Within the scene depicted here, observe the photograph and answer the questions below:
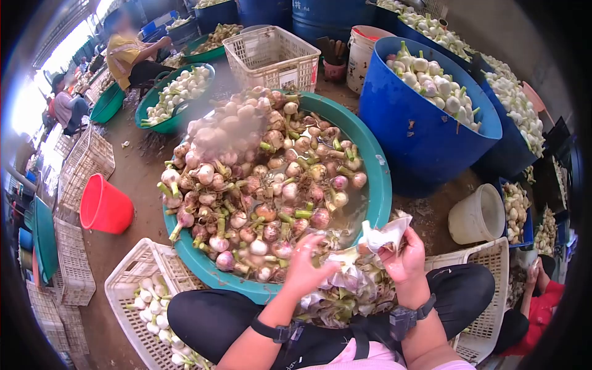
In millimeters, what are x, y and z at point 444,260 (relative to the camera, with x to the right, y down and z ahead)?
(529, 256, 465)

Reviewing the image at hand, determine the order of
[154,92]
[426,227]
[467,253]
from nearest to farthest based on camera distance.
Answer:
1. [467,253]
2. [426,227]
3. [154,92]

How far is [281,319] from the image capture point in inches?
10.70

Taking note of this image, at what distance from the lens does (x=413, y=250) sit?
0.871 ft

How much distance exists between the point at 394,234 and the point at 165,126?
3.432 ft

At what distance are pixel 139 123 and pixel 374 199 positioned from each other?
3.871 feet

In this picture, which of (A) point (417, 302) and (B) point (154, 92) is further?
(B) point (154, 92)

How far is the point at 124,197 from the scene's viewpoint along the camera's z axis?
0.657 meters

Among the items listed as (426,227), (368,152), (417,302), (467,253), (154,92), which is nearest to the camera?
(417,302)

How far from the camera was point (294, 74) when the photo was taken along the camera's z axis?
0.766m

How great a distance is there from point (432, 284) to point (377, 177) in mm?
372

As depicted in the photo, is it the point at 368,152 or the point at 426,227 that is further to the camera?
the point at 426,227

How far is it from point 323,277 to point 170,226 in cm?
47.9

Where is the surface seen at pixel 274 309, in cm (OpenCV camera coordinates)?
(-3.2, 21.2, 27.7)

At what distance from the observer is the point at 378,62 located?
0.432 metres

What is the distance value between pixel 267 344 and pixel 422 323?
276 millimetres

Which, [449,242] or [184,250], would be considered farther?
[449,242]

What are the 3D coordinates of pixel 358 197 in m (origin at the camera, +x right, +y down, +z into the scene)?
(0.242, 0.038, 0.672)

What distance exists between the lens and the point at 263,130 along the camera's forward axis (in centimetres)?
58.3

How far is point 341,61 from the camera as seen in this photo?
953 mm

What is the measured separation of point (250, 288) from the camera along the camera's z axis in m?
0.440

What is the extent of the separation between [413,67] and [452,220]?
28.56 inches

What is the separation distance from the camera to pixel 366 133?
24.31 inches
